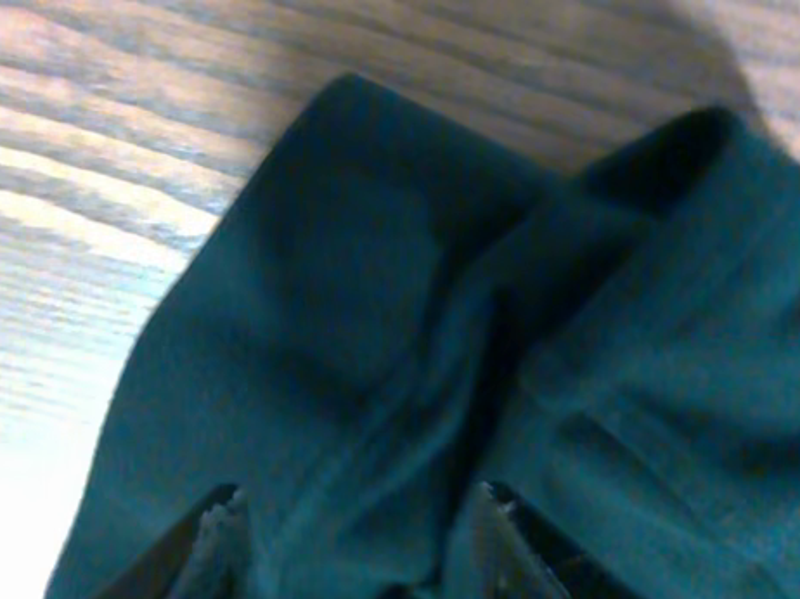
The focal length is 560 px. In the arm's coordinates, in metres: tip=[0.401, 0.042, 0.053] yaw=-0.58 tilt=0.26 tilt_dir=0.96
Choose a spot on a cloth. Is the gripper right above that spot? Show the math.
Cloth: at (452, 319)
Spot straight below the gripper: (356, 400)
Offset right in the image ≈ 0.024 m
Offset up in the image ≈ 0.022 m
Image right, in the arm's axes = (cos(yaw), sin(yaw)) = (cos(-0.58), sin(-0.58)) = (0.836, -0.548)
Image up, in the arm's axes = (-sin(yaw), cos(yaw)) = (0.548, 0.836)
Move = offset right × image right + offset up × image up = 0.024 × (0.836, -0.548) + 0.022 × (0.548, 0.836) = (0.032, 0.005) m
New position = tip + move = (0.401, 0.042) + (0.032, 0.005) = (0.433, 0.047) m
Length of the move = √(0.032² + 0.005²) = 0.032 m
Lined up (within 0.02 m)? 0.032 ≥ 0.02, so no
